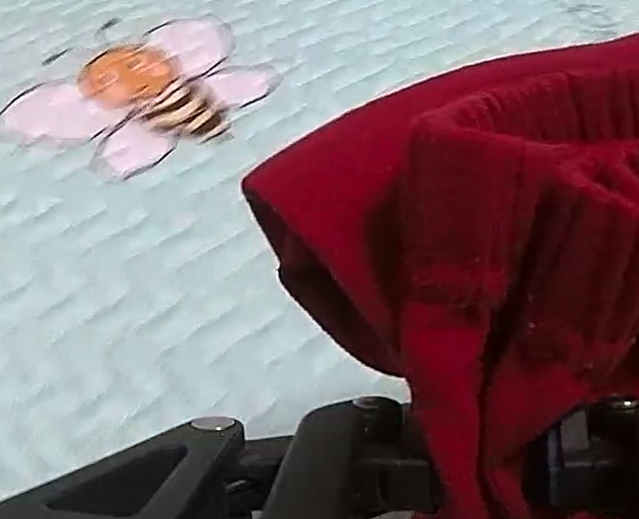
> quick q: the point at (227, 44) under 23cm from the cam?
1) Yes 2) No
2
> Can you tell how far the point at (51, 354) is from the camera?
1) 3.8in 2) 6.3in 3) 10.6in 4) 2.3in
3
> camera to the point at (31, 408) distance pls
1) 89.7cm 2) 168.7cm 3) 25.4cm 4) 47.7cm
3
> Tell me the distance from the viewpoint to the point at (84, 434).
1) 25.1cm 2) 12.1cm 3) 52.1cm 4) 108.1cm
1
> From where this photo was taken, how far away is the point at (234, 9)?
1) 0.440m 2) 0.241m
1
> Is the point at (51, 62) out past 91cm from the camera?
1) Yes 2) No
2
